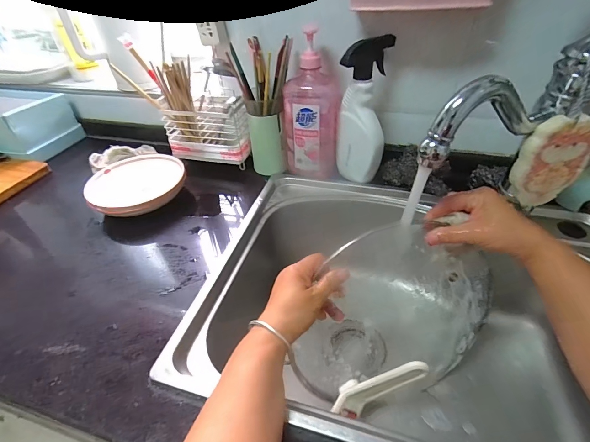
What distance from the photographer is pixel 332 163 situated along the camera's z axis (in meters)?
0.60

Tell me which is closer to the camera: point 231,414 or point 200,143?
point 231,414

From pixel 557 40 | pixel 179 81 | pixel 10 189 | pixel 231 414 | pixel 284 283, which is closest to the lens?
pixel 231 414

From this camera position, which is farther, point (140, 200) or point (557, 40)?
point (140, 200)

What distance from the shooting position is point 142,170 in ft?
1.98

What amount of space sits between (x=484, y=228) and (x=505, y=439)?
13.52 inches

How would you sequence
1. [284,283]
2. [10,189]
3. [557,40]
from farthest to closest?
[10,189]
[557,40]
[284,283]

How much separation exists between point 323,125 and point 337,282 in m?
0.30

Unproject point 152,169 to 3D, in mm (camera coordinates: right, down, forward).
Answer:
(-272, -99, 603)

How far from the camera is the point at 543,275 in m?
0.34

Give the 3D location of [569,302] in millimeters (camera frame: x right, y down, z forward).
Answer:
(280, 83, 323)

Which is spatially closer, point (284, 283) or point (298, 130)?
point (284, 283)

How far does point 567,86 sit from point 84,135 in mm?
957

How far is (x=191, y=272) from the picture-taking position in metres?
0.47

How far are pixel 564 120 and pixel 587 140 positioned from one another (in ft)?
0.14

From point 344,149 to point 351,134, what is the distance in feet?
0.12

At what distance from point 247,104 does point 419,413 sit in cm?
58.4

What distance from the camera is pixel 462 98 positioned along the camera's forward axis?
0.979ft

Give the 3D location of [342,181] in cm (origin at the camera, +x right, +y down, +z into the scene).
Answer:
(9.1, -7.7, 61.0)

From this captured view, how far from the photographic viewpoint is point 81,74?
2.512ft

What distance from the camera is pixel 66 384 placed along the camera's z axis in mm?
356

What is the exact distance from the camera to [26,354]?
38.2cm

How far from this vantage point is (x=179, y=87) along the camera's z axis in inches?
21.25
